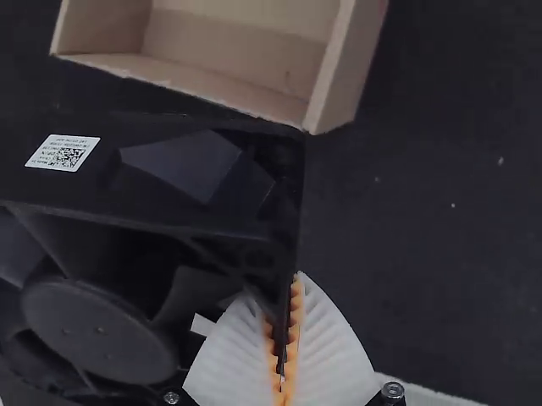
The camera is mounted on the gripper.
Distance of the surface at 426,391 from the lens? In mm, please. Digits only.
304
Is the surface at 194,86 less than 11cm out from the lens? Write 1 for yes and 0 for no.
0
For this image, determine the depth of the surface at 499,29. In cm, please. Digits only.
23.2
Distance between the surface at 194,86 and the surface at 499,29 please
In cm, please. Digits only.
18.4
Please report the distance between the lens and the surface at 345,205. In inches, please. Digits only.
11.6
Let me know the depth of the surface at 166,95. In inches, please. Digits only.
12.7
